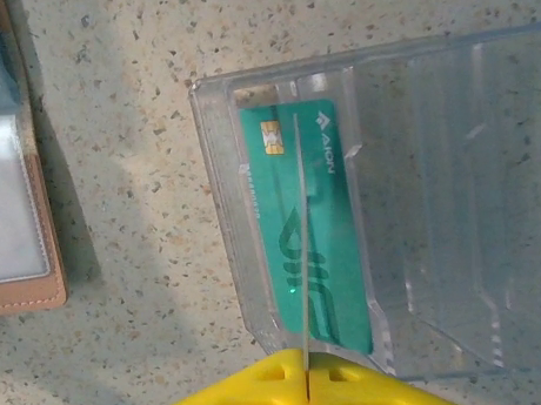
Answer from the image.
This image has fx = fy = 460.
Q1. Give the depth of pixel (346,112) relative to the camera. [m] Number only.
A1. 0.174

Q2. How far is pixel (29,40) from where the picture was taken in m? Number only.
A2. 0.168

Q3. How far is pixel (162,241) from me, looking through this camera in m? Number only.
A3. 0.188

